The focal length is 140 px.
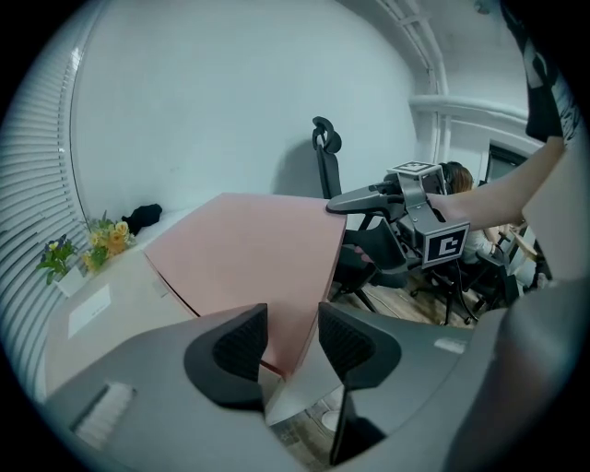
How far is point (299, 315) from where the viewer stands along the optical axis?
11.2 centimetres

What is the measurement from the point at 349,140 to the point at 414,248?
1.127m

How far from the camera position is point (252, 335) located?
0.277ft

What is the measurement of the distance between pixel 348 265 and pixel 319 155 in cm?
55.0

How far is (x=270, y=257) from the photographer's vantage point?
0.474ft

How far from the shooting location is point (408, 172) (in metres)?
0.155

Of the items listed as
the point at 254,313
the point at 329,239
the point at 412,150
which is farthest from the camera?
the point at 412,150

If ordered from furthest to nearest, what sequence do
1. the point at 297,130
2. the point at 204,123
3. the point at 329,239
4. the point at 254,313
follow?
the point at 297,130, the point at 204,123, the point at 329,239, the point at 254,313

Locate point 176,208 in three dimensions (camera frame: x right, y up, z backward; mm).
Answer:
(-609, 129, -577)

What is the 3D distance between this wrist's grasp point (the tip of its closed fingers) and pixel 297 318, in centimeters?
2.2

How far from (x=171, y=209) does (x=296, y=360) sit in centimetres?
82.5

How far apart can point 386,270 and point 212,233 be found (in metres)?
0.251

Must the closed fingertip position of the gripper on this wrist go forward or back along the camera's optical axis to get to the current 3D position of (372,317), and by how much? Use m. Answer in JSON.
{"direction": "back", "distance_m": 0.034}

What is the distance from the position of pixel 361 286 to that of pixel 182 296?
0.728 m

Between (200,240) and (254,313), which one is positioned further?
(200,240)

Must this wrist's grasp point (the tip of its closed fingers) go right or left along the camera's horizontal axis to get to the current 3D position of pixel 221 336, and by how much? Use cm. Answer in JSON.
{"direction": "left", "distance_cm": 4.7}

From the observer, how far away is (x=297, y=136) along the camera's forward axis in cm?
74.6

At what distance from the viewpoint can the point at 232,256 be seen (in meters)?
0.147

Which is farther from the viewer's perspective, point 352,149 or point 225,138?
point 352,149

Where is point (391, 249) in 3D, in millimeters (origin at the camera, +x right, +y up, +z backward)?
(142, -23, -181)

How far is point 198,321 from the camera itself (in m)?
0.069

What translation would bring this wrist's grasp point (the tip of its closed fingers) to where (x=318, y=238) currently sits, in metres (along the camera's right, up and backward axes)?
(0.018, 0.048, -0.047)

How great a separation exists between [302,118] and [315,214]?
2.792 ft

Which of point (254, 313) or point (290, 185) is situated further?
point (290, 185)

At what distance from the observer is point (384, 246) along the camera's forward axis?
188mm

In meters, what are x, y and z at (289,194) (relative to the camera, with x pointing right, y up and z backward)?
(-0.043, 0.262, -0.890)

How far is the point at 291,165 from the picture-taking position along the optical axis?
81.4 cm
